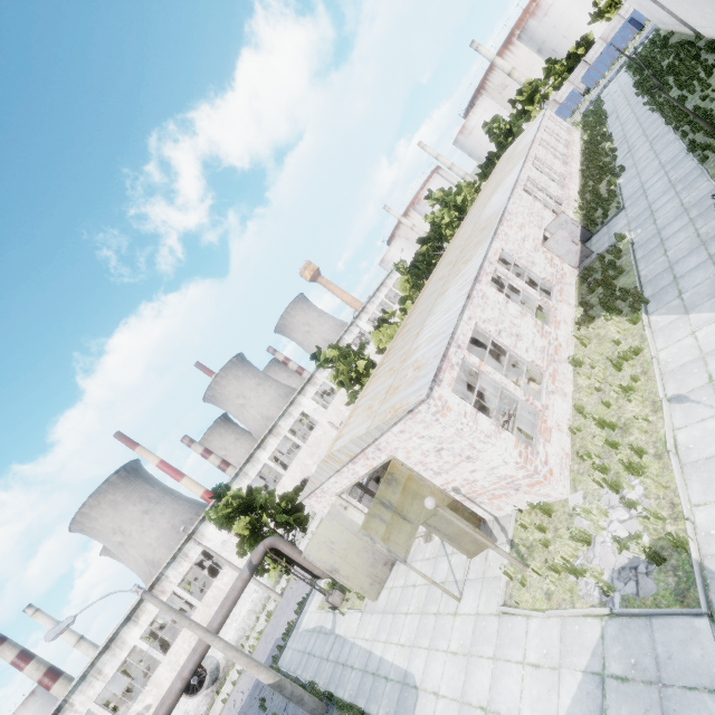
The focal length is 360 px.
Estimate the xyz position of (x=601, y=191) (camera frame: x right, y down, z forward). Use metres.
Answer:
(15.69, -10.67, 22.98)

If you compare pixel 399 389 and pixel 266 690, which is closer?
pixel 399 389

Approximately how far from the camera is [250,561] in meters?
18.5

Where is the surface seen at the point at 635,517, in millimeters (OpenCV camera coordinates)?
(6185, 3572, 7965)

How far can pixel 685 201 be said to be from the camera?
13.9 m

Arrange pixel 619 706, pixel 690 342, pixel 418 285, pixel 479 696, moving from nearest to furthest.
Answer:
pixel 619 706, pixel 479 696, pixel 690 342, pixel 418 285

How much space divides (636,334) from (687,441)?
4.85 meters

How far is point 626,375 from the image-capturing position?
35.9 ft

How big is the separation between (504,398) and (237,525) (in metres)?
16.5

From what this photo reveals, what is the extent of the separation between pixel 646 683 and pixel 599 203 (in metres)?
23.1

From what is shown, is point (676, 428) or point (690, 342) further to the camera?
point (690, 342)

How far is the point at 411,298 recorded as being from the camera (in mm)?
42531

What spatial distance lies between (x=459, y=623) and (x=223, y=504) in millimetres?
14587

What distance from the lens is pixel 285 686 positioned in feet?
45.8

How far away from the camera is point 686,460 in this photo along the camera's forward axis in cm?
776

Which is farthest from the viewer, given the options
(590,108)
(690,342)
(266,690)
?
(590,108)

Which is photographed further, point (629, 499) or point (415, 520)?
point (415, 520)

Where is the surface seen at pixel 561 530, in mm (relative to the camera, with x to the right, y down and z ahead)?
(5436, 4602, 9531)

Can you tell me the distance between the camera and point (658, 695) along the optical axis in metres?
5.84

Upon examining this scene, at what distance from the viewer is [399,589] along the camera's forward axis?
1486 cm

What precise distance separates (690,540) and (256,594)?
36736mm

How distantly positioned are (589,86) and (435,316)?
62491mm

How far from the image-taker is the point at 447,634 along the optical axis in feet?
35.6
